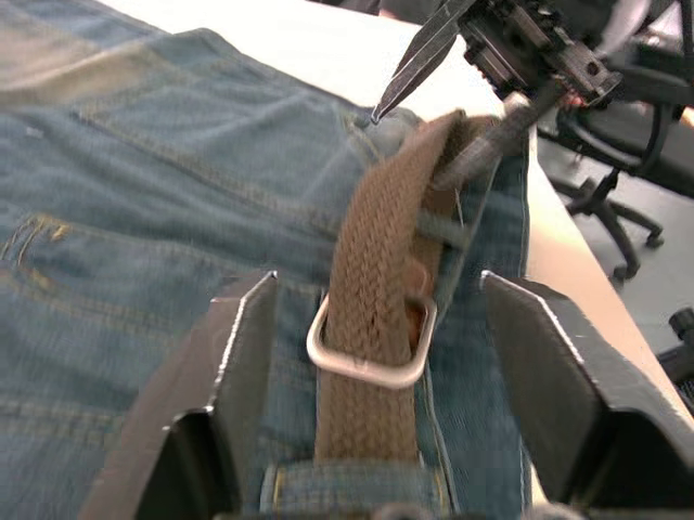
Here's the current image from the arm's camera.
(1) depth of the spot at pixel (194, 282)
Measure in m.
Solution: The spot at pixel (194, 282) sits about 0.175 metres away.
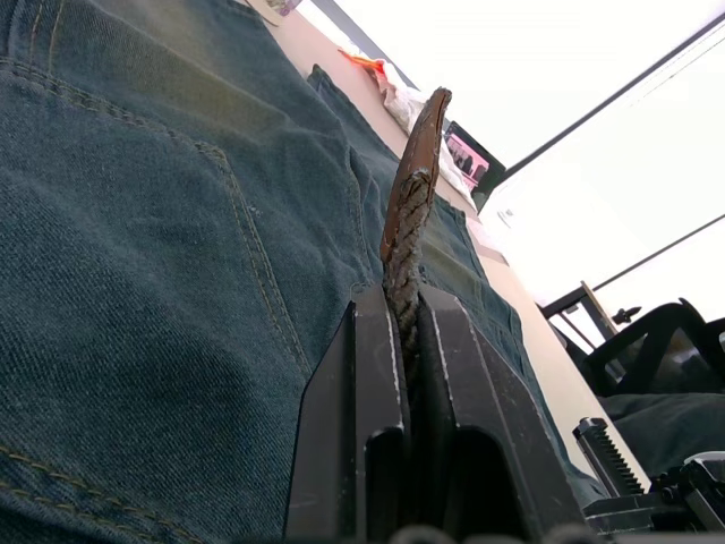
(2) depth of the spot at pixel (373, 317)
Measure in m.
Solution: The spot at pixel (373, 317) sits about 0.073 metres away.
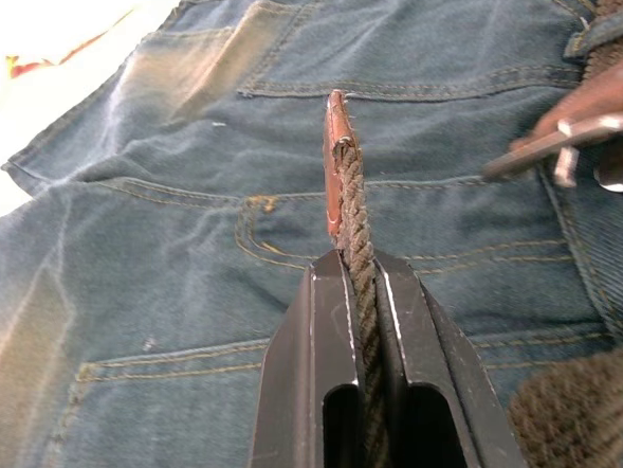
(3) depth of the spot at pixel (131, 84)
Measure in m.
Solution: The spot at pixel (131, 84) sits about 0.349 metres away.
